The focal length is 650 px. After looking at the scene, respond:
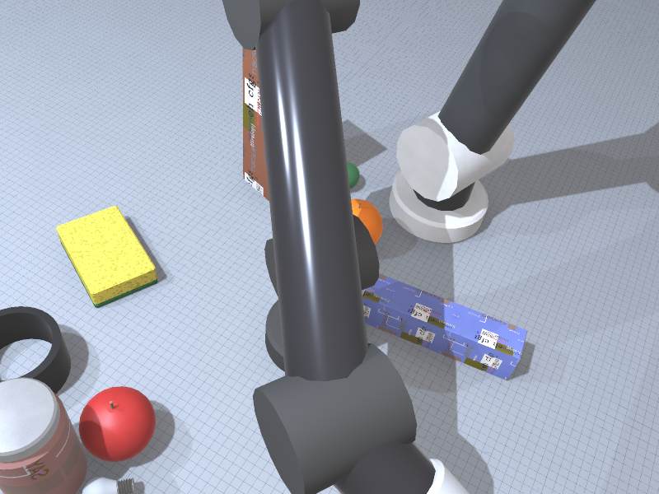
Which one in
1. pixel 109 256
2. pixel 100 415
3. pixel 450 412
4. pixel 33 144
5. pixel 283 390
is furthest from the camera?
pixel 33 144

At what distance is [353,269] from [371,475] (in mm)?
131

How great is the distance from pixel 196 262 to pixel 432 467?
0.43 meters

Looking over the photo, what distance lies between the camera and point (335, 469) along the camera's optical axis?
0.39 metres

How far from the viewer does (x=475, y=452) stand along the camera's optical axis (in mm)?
643

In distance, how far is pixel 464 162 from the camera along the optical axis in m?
0.73

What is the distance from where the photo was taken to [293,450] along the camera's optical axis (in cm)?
37.9

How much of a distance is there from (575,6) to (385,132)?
417mm

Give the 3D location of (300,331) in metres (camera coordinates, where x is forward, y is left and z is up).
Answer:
(0.414, 0.019, -0.054)

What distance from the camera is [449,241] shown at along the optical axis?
82.0 cm

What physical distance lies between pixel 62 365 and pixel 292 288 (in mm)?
332

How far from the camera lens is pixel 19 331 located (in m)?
0.66

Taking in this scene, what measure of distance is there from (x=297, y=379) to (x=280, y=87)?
7.77 inches

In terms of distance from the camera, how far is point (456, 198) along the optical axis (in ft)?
2.62

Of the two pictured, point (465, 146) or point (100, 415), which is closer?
point (100, 415)

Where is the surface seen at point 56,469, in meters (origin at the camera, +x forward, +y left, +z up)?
(0.525, 0.222, -0.181)

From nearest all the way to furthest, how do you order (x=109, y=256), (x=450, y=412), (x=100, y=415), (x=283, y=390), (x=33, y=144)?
1. (x=283, y=390)
2. (x=100, y=415)
3. (x=450, y=412)
4. (x=109, y=256)
5. (x=33, y=144)

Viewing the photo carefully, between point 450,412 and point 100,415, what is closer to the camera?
point 100,415

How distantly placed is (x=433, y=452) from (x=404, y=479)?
9.75 inches

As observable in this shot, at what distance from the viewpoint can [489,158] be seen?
0.76 meters

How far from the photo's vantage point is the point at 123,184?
2.748 feet

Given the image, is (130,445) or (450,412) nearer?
(130,445)

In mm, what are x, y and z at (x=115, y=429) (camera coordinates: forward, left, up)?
(563, 186, -159)
